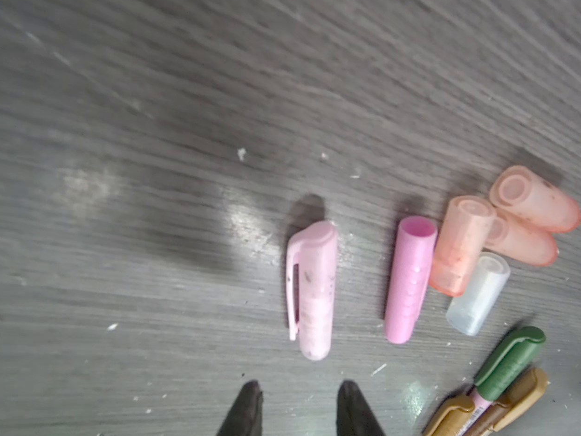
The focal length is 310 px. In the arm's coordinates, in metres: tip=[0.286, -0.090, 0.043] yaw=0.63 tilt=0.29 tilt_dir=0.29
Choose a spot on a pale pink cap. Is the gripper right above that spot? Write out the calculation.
Pale pink cap: pixel (313, 290)
Where the gripper would land: (269, 310)
Offset right in the image ≈ 0.014 m
Offset up in the image ≈ 0.017 m
Image right, in the arm's axes = (cos(yaw), sin(yaw)) = (cos(0.63), sin(0.63)) = (0.808, 0.589)
Image up, in the arm's axes = (-sin(yaw), cos(yaw)) = (-0.589, 0.808)
Move = offset right × image right + offset up × image up = 0.014 × (0.808, 0.589) + 0.017 × (-0.589, 0.808) = (0.001, 0.022) m
New position = tip + move = (0.286, -0.090) + (0.001, 0.022) = (0.287, -0.068) m
Length of the move = √(0.001² + 0.022²) = 0.022 m
Lined up (within 0.02 m)? 0.022 ≥ 0.02, so no
